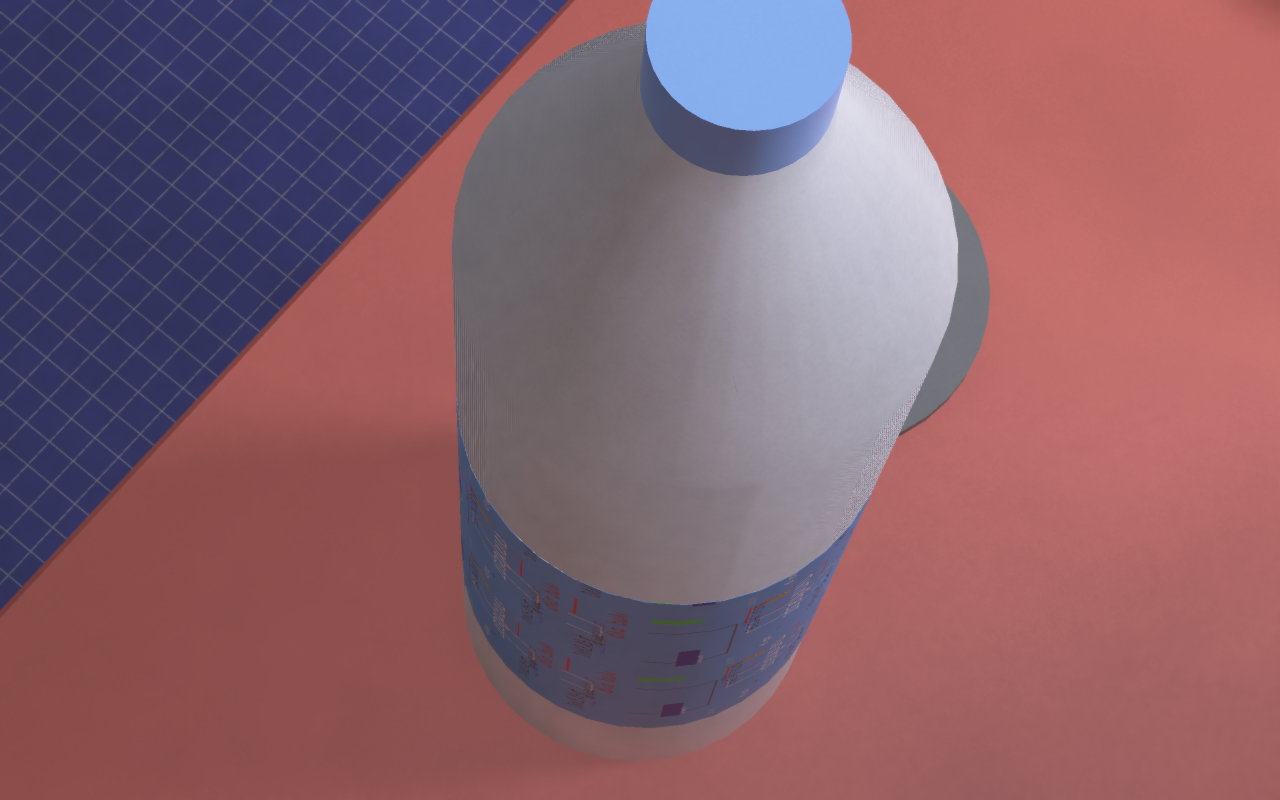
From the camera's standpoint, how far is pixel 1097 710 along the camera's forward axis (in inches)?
26.36

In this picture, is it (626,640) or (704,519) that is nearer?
(704,519)

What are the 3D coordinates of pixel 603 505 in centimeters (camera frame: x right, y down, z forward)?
(-0.6, 1.9, 46.1)

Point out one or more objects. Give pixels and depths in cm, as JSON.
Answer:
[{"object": "bottle", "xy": [682, 361], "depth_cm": 42.1}]

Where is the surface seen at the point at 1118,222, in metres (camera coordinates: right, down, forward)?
(0.131, -0.048, 0.715)

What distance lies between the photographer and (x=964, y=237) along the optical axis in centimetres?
70.6

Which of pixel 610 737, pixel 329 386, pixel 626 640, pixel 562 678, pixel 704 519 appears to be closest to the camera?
pixel 704 519

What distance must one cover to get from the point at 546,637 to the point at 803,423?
150 millimetres

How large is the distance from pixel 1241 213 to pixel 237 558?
0.941 ft

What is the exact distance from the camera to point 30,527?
1.614 meters

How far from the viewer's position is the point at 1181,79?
0.730 m

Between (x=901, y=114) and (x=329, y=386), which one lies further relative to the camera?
(x=329, y=386)

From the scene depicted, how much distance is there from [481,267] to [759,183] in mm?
67

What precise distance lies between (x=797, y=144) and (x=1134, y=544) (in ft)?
1.073

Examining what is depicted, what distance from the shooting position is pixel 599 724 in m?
0.624

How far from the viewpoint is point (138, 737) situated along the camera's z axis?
2.145ft

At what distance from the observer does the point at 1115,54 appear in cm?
73.2

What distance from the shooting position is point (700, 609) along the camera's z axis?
517 millimetres
